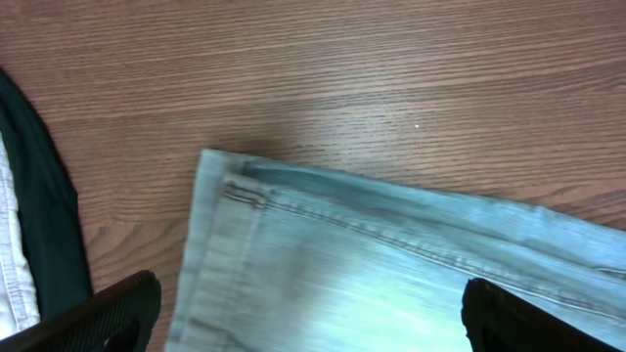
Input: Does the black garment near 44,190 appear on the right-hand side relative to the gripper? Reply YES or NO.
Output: NO
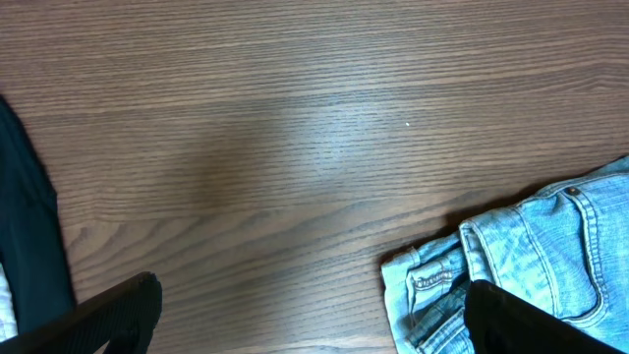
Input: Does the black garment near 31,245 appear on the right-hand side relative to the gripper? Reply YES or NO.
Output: NO
